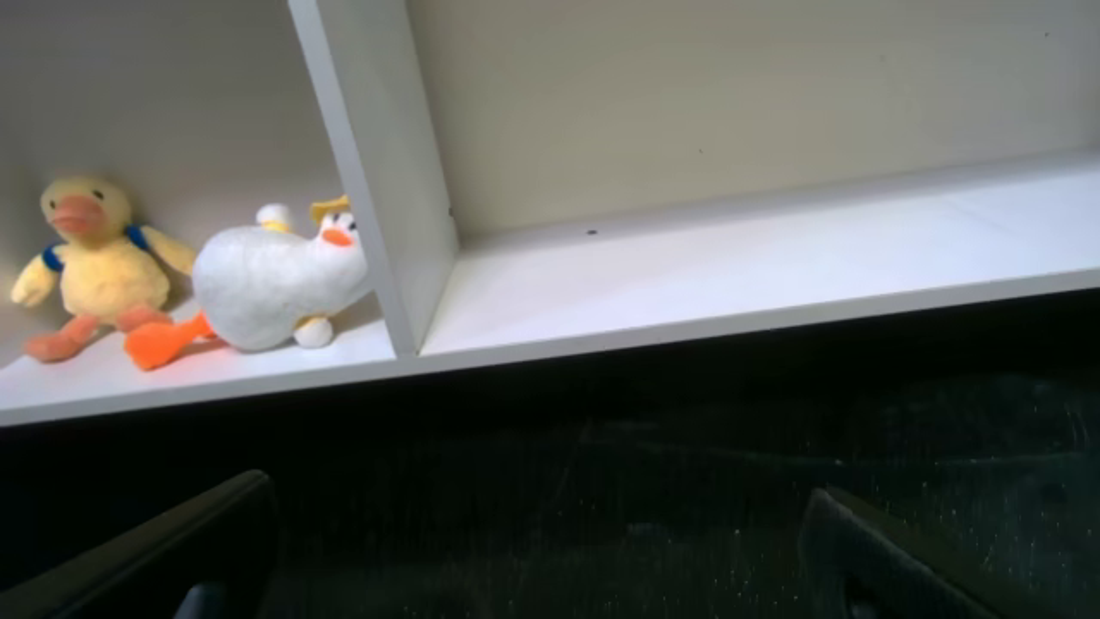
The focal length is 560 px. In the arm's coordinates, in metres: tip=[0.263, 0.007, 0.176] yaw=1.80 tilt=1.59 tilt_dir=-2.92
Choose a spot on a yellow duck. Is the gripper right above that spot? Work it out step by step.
Yellow duck: at (86, 258)
Spot straight below the gripper: below the image
Offset right in the image ≈ -0.339 m
Offset up in the image ≈ 0.290 m
Image right, in the arm's axes = (cos(yaw), sin(yaw)) = (cos(1.80), sin(1.80)) = (-0.227, 0.974)
Image up, in the arm's axes = (-sin(yaw), cos(yaw)) = (-0.974, -0.227)
Move = offset right × image right + offset up × image up = -0.339 × (-0.227, 0.974) + 0.290 × (-0.974, -0.227) = (-0.206, -0.396) m
Goal = tip + move = (0.263, 0.007) + (-0.206, -0.396) = (0.057, -0.389) m
Distance to move = √((-0.206)² + (-0.396)²) = 0.446 m
Lined up (within 0.02 m)? 0.446 ≥ 0.02, so no
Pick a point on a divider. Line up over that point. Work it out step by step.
Divider: at (387, 172)
Spot straight below the gripper: below the image
Offset right in the image ≈ -0.090 m
Offset up in the image ≈ 0.232 m
Image right, in the arm's axes = (cos(yaw), sin(yaw)) = (cos(1.80), sin(1.80)) = (-0.227, 0.974)
Image up, in the arm's axes = (-sin(yaw), cos(yaw)) = (-0.974, -0.227)
Move = offset right × image right + offset up × image up = -0.090 × (-0.227, 0.974) + 0.232 × (-0.974, -0.227) = (-0.206, -0.140) m
Goal = tip + move = (0.263, 0.007) + (-0.206, -0.140) = (0.057, -0.133) m
Distance to move = √((-0.206)² + (-0.140)²) = 0.249 m
Lined up already (within 0.02 m)? 0.249 ≥ 0.02, so no
